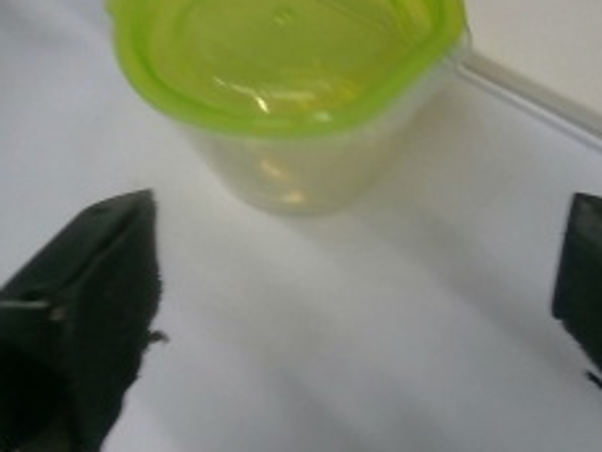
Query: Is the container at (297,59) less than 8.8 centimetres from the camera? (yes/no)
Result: no
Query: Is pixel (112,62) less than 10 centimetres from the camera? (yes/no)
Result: no
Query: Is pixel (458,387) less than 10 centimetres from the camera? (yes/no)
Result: no
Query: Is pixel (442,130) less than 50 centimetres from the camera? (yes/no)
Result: yes
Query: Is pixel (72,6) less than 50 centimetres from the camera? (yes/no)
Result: yes
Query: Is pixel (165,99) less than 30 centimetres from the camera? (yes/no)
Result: yes
